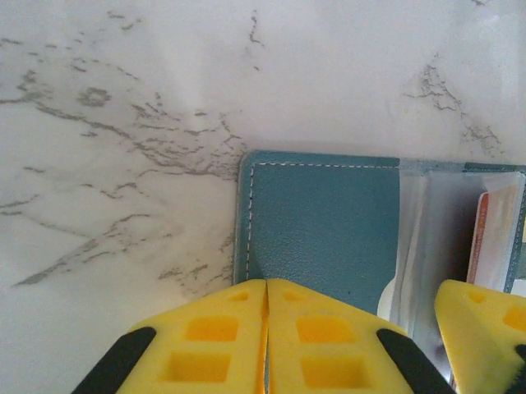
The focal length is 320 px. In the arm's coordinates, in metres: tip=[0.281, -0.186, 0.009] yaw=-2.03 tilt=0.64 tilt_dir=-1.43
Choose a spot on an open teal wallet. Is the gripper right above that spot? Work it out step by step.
Open teal wallet: at (329, 222)
Going straight down, the gripper lands at: (265, 295)
Error right in the image ≈ 0.023 m
Error up in the image ≈ 0.020 m
Image right, in the arm's axes = (cos(yaw), sin(yaw)) = (cos(-2.03), sin(-2.03)) = (-0.443, -0.896)
Image up, in the arm's axes = (-sin(yaw), cos(yaw)) = (0.896, -0.443)
Move = error right · image right + error up · image up = 0.023 · (-0.443, -0.896) + 0.020 · (0.896, -0.443) = (0.008, -0.029) m
Target = tip + move = (0.281, -0.186) + (0.008, -0.029) = (0.289, -0.215) m
Length of the move = √(0.008² + (-0.029)²) = 0.030 m
Lined up (within 0.02 m)? 0.030 ≥ 0.02, so no
